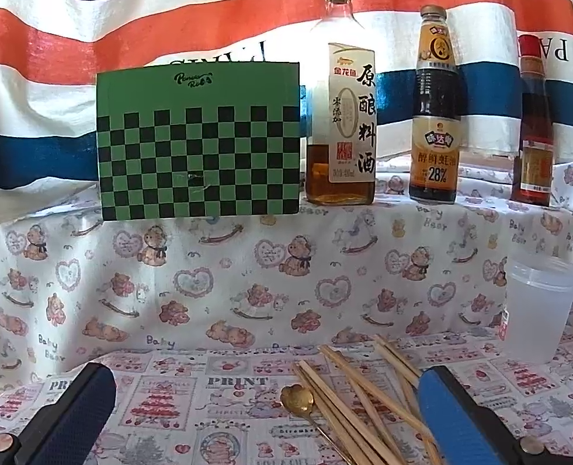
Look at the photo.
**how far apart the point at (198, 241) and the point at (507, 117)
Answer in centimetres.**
36.7

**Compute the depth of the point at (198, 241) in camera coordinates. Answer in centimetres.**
31.8

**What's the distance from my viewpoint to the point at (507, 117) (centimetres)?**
34.5

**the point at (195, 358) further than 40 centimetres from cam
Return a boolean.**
False

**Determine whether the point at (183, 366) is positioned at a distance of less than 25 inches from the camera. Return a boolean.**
True

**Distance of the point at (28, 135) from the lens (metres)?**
0.288

